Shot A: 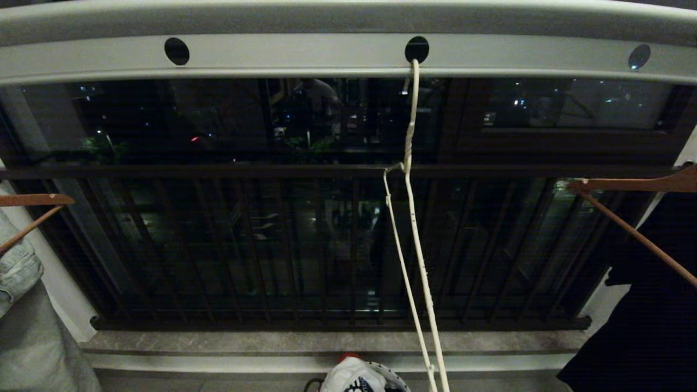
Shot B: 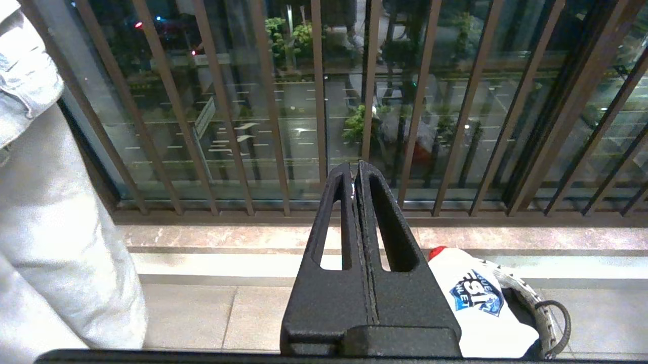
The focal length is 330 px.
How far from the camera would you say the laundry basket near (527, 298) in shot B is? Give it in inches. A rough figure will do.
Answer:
33 inches
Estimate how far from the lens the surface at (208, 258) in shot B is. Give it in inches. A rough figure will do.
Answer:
50 inches
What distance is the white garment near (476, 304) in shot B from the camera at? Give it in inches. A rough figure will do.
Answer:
31 inches
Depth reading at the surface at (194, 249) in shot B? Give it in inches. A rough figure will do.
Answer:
47 inches
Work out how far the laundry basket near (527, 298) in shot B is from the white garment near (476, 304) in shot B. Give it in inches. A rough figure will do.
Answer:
7 inches
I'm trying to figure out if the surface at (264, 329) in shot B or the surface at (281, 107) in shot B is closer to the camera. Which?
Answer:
the surface at (281, 107) in shot B
